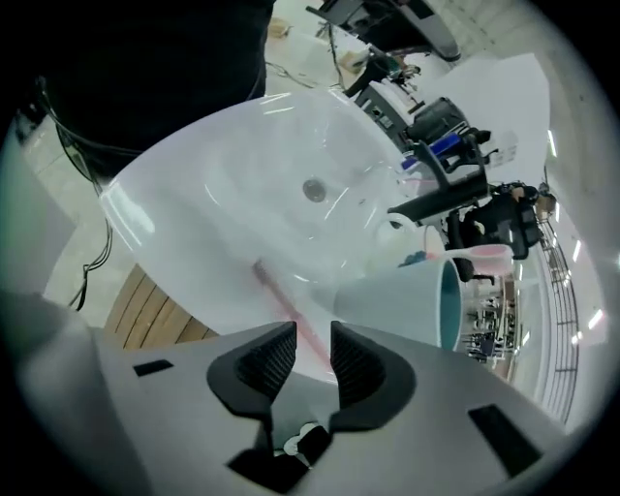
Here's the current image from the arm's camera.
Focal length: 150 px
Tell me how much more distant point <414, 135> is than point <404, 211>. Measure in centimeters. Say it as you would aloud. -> One hundred thirty-eight centimetres
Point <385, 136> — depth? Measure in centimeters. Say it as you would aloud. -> Thirty-five centimetres
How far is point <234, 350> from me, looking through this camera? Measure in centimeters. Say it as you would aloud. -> Seven centimetres
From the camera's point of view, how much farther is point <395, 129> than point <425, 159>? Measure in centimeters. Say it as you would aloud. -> Sixty-seven centimetres
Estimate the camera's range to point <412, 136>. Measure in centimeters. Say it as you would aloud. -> One hundred sixty-five centimetres
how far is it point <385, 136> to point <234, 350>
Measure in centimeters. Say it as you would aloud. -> Fifty-six centimetres
